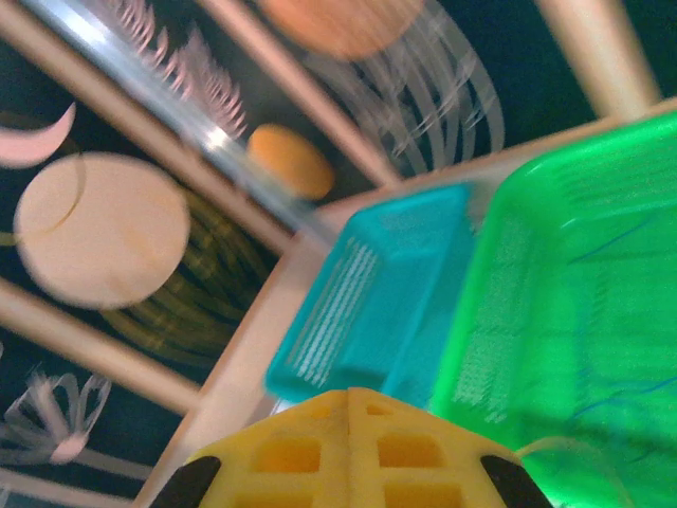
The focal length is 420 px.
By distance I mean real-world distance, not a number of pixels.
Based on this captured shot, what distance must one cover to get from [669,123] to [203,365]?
29.55 inches

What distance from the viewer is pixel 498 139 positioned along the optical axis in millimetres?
528

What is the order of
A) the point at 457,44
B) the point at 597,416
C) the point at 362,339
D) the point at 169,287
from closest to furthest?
the point at 597,416 < the point at 457,44 < the point at 362,339 < the point at 169,287

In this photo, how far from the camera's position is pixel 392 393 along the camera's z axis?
1.457 ft

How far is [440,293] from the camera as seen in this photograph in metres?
0.515

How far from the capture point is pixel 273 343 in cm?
85.2

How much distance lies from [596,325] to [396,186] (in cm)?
37.4

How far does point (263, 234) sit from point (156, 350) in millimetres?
300

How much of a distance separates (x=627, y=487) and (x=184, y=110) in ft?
2.635

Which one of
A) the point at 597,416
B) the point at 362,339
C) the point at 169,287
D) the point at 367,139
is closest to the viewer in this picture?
the point at 597,416

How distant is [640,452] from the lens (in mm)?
341

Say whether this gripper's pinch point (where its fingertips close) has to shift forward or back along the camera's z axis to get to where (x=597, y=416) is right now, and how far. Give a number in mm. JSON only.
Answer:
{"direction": "forward", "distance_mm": 287}

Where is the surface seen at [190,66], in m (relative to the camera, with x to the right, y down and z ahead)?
(-0.239, -0.312, 0.672)

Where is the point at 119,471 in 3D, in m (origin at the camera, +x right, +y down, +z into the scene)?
(-0.355, 0.345, 0.670)

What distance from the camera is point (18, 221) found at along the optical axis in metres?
0.619

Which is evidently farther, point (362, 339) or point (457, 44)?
point (362, 339)

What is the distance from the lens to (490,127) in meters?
0.520

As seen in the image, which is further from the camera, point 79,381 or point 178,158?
point 178,158

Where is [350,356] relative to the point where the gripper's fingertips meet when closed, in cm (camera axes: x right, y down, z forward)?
(1.8, 12.5, 59.0)

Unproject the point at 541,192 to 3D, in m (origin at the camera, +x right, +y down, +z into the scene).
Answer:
(0.250, -0.082, 0.512)

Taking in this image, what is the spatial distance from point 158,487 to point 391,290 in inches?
20.42

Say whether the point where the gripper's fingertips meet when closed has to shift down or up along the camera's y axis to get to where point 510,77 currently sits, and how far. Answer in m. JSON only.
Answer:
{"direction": "up", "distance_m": 0.232}

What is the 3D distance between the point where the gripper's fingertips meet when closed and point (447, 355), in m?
0.350

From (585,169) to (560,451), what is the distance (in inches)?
12.00

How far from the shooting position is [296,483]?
2.28 inches

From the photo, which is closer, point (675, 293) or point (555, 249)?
point (675, 293)

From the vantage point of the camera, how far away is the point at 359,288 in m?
0.743
